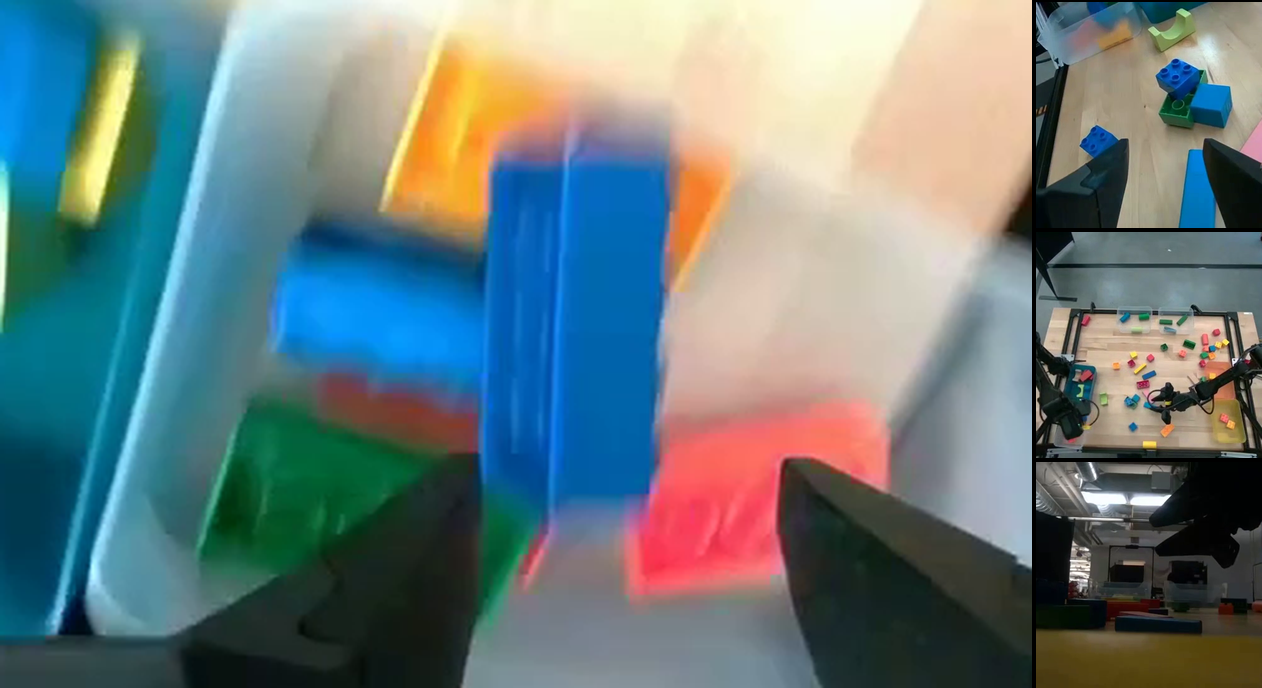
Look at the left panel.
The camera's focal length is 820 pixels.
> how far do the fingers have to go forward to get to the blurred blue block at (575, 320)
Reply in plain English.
It's 2.4 centimeters.
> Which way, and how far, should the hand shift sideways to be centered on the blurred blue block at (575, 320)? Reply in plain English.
0.4 centimeters left, approximately.
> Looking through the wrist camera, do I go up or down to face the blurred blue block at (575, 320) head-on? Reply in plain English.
It has to go up to point at the blurred blue block at (575, 320).
